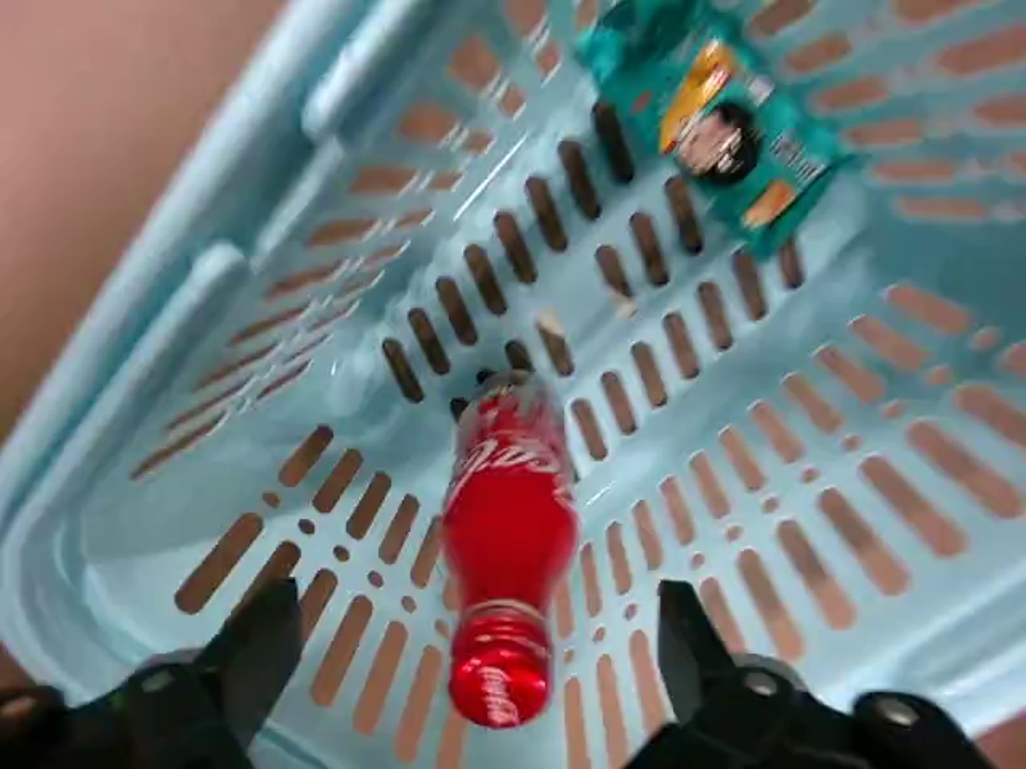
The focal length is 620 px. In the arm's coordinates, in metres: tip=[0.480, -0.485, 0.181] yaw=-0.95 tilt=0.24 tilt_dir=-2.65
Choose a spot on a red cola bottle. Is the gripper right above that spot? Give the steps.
Red cola bottle: at (505, 585)
Spot straight below the gripper: (501, 468)
Error right in the image ≈ 0.005 m
Error up in the image ≈ -0.013 m
Image right, in the arm's axes = (cos(yaw), sin(yaw)) = (cos(-0.95), sin(-0.95)) = (0.582, -0.813)
Image up, in the arm's axes = (-sin(yaw), cos(yaw)) = (0.813, 0.582)
Move = error right × image right + error up × image up = 0.005 × (0.582, -0.813) + (-0.013) × (0.813, 0.582) = (-0.008, -0.012) m
New position = tip + move = (0.480, -0.485) + (-0.008, -0.012) = (0.472, -0.497) m
Distance to move = √((-0.008)² + (-0.012)²) = 0.014 m
Lined up (within 0.02 m)? 0.014 < 0.02, so yes
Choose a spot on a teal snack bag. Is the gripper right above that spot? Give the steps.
Teal snack bag: at (714, 112)
Spot straight below the gripper: (501, 468)
Error right in the image ≈ 0.083 m
Error up in the image ≈ 0.119 m
Image right, in the arm's axes = (cos(yaw), sin(yaw)) = (cos(-0.95), sin(-0.95)) = (0.582, -0.813)
Image up, in the arm's axes = (-sin(yaw), cos(yaw)) = (0.813, 0.582)
Move = error right × image right + error up × image up = 0.083 × (0.582, -0.813) + 0.119 × (0.813, 0.582) = (0.145, 0.002) m
New position = tip + move = (0.480, -0.485) + (0.145, 0.002) = (0.625, -0.483) m
Distance to move = √(0.145² + 0.002²) = 0.145 m
Lined up (within 0.02 m)? 0.145 ≥ 0.02, so no
